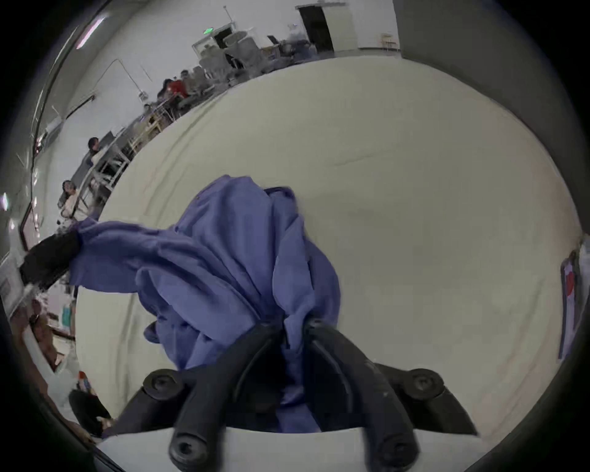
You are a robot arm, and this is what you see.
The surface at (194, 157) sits 33.7 cm from the camera.
